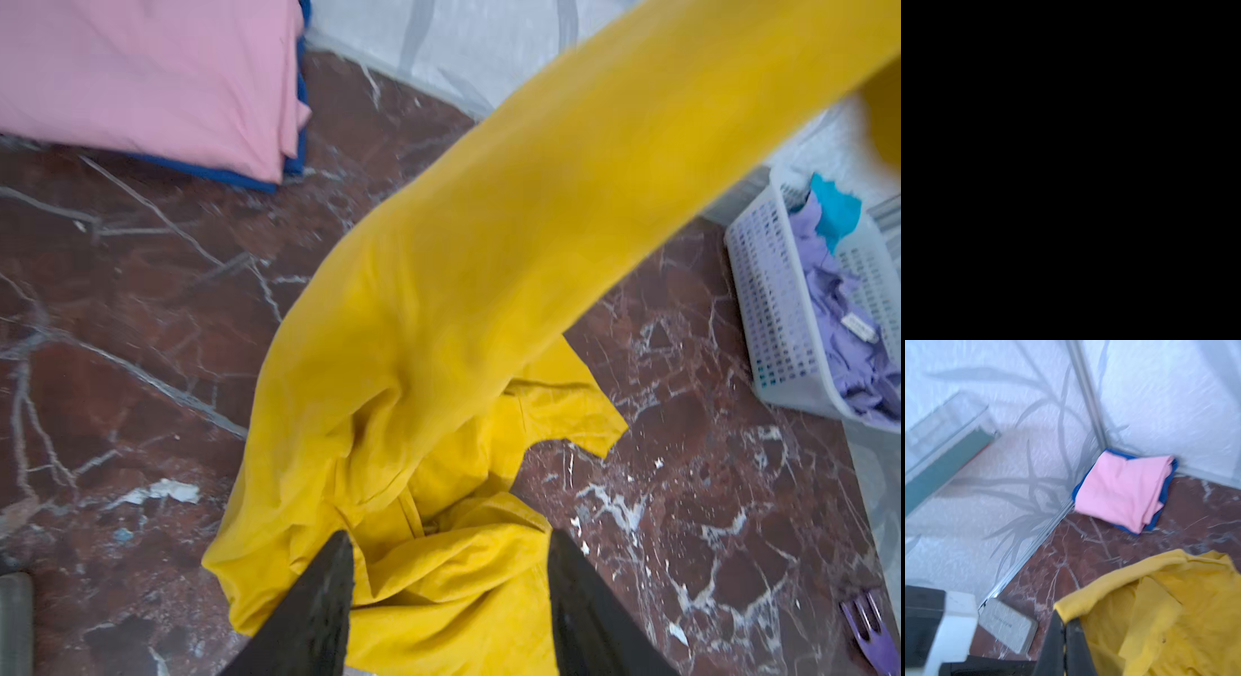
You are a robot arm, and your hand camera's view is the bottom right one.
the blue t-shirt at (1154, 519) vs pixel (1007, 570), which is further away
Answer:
pixel (1007, 570)
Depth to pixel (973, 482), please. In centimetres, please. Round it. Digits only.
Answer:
47
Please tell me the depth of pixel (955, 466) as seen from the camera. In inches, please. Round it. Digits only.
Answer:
13
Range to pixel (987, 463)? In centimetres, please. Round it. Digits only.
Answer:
48
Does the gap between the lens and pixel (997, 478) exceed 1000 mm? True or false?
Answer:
False.
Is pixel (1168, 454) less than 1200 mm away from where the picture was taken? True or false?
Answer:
True.
